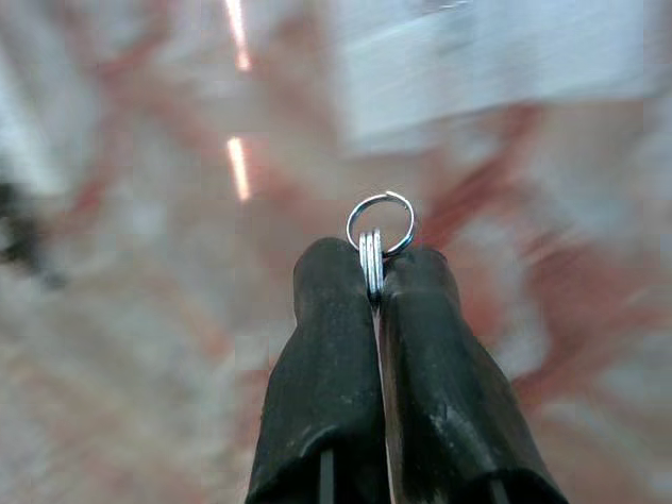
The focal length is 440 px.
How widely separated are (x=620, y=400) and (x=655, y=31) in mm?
141

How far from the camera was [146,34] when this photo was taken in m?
0.196

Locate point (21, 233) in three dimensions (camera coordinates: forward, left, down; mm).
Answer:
(306, 224, -13)

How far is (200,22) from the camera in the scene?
182 millimetres

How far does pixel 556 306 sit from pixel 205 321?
19.5cm

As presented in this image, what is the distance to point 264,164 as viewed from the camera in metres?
0.200

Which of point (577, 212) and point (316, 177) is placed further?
point (316, 177)

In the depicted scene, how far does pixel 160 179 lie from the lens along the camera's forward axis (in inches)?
9.09

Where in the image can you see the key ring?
(379,225)

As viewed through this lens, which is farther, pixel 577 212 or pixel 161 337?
pixel 161 337

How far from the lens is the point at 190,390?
0.304 meters

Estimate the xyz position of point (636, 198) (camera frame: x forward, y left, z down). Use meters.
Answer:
(0.145, -0.103, -0.018)

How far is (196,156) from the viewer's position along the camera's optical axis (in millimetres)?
214

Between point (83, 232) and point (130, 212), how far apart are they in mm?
51

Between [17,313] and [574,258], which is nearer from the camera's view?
[574,258]

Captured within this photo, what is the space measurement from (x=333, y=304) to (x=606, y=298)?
140mm

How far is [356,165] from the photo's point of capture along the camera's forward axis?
0.181 m

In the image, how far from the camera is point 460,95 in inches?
6.02
